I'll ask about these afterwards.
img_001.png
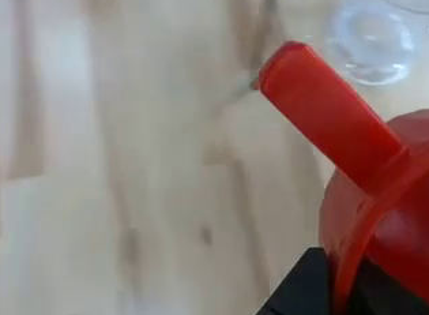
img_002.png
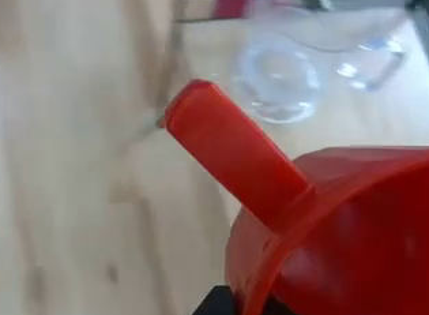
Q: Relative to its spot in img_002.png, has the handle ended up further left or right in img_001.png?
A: Right
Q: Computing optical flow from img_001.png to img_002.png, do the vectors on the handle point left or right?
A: Left
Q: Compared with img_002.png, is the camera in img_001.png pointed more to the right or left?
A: Left
